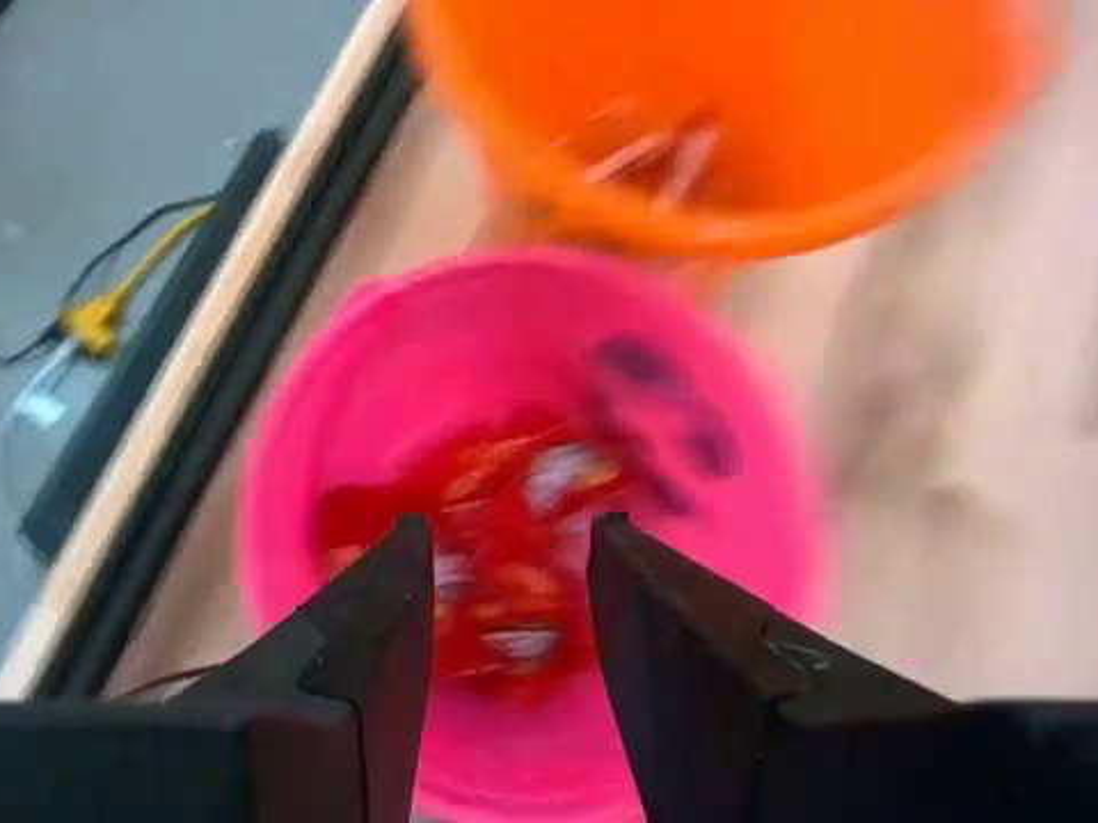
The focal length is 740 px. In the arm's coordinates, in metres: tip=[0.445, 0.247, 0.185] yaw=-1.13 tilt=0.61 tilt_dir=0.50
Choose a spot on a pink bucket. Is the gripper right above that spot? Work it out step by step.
Pink bucket: at (476, 344)
Spot straight below the gripper: (495, 589)
Error right in the picture ≈ -0.006 m
Error up in the picture ≈ 0.075 m
Picture right, in the arm's axes = (cos(yaw), sin(yaw)) = (cos(-1.13), sin(-1.13)) = (0.427, -0.904)
Picture up, in the arm's axes = (-sin(yaw), cos(yaw)) = (0.904, 0.427)
Move = error right · picture right + error up · picture up = -0.006 · (0.427, -0.904) + 0.075 · (0.904, 0.427) = (0.065, 0.037) m
Goal = tip + move = (0.445, 0.247) + (0.065, 0.037) = (0.510, 0.284) m
Length of the move = √(0.065² + 0.037²) = 0.075 m
Lined up (within 0.02 m)? 0.075 ≥ 0.02, so no
